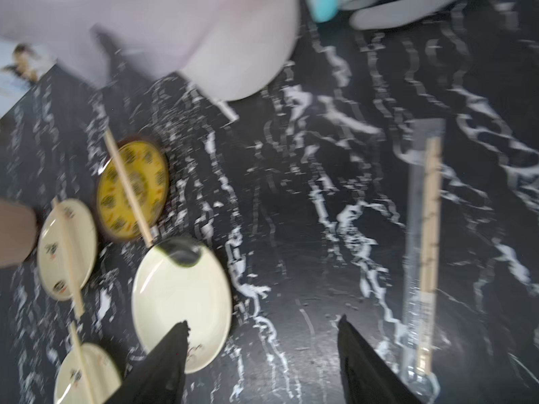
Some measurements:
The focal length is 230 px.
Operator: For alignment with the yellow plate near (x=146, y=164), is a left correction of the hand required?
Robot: Yes.
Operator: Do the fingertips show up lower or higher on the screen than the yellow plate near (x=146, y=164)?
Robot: In the photo, the fingertips appear lower than the yellow plate near (x=146, y=164).
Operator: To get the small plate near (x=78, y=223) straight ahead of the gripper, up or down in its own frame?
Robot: The gripper should go down.
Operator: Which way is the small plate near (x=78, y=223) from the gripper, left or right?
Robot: Looks like left.
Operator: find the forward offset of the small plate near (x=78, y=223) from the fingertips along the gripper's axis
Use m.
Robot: That'd be 0.259m.
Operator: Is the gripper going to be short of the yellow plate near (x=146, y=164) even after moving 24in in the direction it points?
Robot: No.
